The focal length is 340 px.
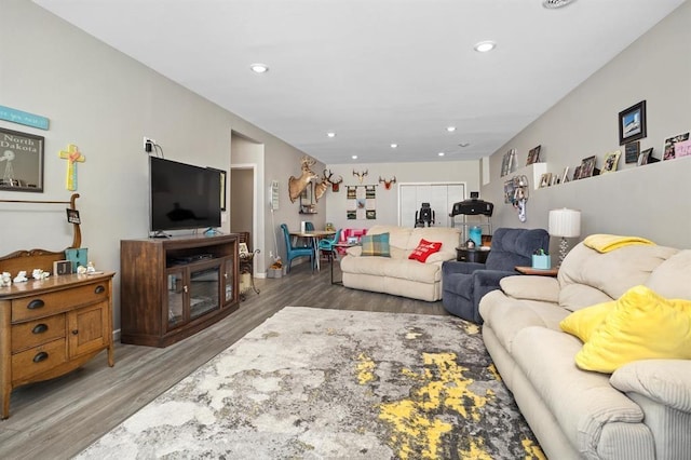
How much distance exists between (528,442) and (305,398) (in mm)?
1139

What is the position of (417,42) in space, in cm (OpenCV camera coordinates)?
(59, -155, 285)

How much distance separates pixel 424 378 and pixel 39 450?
201 centimetres

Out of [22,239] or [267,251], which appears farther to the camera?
[267,251]

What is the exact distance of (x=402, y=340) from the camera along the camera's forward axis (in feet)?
9.54

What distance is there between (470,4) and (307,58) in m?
1.42

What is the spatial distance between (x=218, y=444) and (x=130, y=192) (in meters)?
2.50

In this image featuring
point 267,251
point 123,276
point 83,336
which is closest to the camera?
point 83,336

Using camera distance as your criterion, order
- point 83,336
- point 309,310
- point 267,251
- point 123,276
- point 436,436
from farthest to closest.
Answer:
1. point 267,251
2. point 309,310
3. point 123,276
4. point 83,336
5. point 436,436

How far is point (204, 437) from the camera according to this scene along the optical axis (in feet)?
5.32

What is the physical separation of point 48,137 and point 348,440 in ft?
9.26

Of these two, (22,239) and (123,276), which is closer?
(22,239)

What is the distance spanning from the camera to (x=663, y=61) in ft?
8.40

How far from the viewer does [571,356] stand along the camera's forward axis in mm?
1413

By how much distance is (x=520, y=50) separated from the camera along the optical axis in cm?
297

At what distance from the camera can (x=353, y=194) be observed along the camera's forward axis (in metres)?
9.27

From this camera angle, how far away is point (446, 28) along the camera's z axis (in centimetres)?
265

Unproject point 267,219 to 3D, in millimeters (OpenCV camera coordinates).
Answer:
(-1350, -177, 5945)

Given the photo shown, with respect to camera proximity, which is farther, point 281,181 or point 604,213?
point 281,181

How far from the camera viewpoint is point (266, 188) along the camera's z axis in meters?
5.88

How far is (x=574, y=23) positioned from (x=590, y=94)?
1325 millimetres

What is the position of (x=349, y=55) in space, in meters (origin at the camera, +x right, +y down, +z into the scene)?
(0.03, -1.55, 3.07)

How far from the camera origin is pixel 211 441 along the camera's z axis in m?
1.60
